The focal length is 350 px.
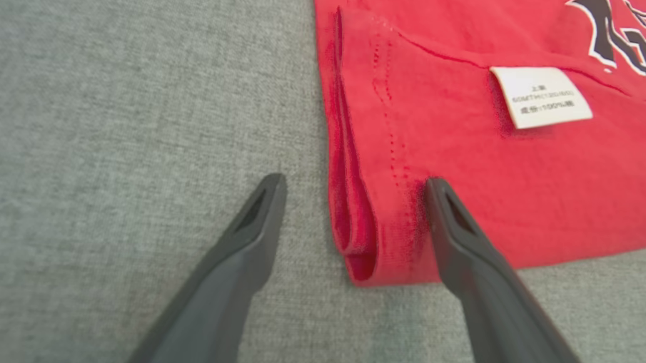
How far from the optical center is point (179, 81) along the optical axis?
9.8 cm

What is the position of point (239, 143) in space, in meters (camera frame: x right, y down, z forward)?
(-0.023, -0.011, 0.097)

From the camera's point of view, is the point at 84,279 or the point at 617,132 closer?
the point at 84,279

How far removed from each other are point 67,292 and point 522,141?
5.56 inches

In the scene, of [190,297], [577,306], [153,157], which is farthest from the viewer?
[577,306]

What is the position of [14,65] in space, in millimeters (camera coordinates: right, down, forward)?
(-77, -29, 87)

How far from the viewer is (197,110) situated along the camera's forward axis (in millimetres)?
96

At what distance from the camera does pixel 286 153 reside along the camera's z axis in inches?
3.94

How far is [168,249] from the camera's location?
3.32 inches

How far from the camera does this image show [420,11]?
13.1 cm

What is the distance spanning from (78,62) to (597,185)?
0.569 feet

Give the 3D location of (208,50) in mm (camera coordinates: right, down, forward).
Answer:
(-34, -39, 103)

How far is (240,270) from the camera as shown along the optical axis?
0.073 metres

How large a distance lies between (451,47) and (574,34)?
0.070m

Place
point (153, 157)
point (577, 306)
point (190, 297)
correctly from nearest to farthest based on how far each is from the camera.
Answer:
point (190, 297) → point (153, 157) → point (577, 306)

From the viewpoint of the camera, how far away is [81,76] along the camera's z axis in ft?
0.297

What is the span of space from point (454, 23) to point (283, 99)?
0.084m

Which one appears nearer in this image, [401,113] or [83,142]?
[83,142]

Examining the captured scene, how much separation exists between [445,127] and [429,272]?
49 millimetres

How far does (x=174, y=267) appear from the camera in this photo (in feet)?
0.275

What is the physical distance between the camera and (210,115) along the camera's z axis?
0.097m

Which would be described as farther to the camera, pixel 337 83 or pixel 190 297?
pixel 337 83
